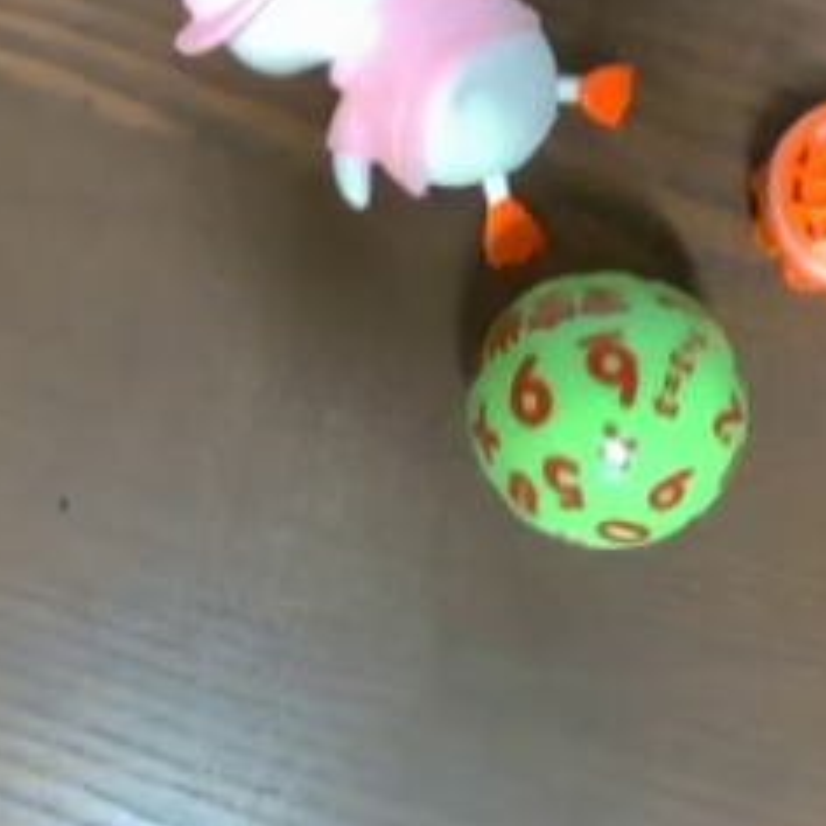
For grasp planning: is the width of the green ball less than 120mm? Yes.
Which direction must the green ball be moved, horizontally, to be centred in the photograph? Left.
